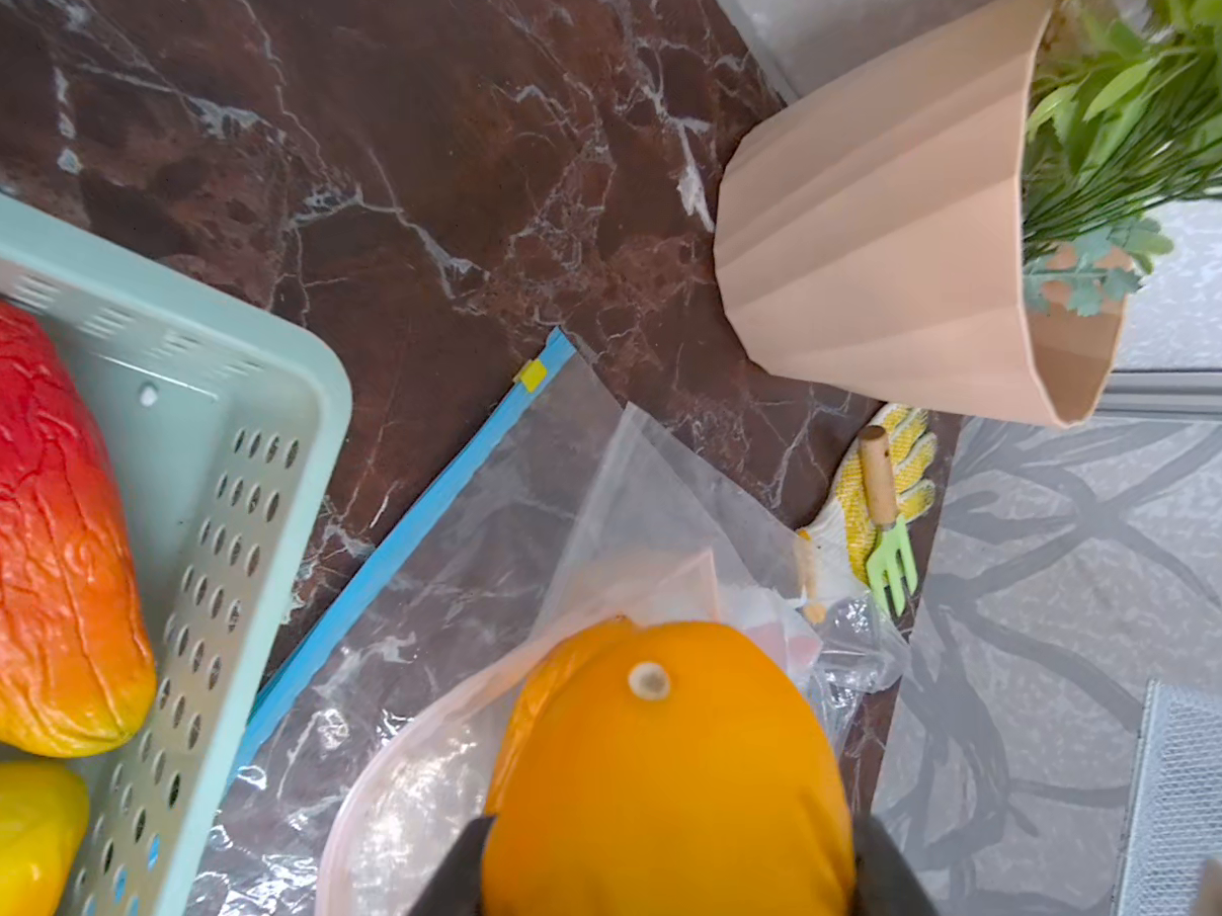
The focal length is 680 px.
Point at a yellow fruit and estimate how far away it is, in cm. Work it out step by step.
Position in the image: (670, 856)
Edges: (485, 849), (851, 849)
Apparent span = 851 - 485 = 366 px
True span ≈ 4.2 cm
Depth = focal length × true span / apparent span = 680 × 4.2 / 366 = 7.8 cm
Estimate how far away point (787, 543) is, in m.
0.461
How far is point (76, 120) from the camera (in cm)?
20.5
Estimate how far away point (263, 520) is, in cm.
19.1
